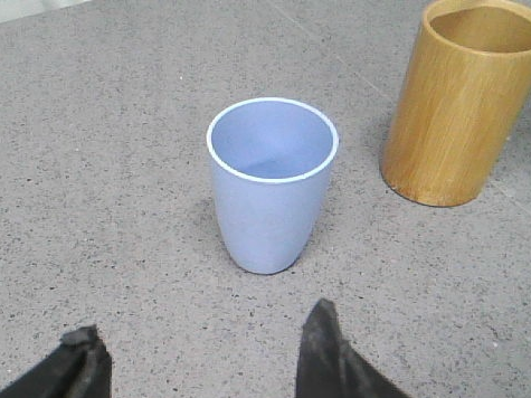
[request] If you stood in front of the camera, facing it, which way, left or right, would you turn your head to look straight at the bamboo cylinder at (476,60)?
Options: right | left
[reply] left
[request] If the image were flipped left-to-right, on which side of the bamboo cylinder at (476,60) would the blue cup be, left or right?
Options: left | right
[reply] right
[request] Scanning the photo from top to bottom, do you reach the blue cup after the bamboo cylinder at (476,60)?
Options: no | yes
[reply] yes
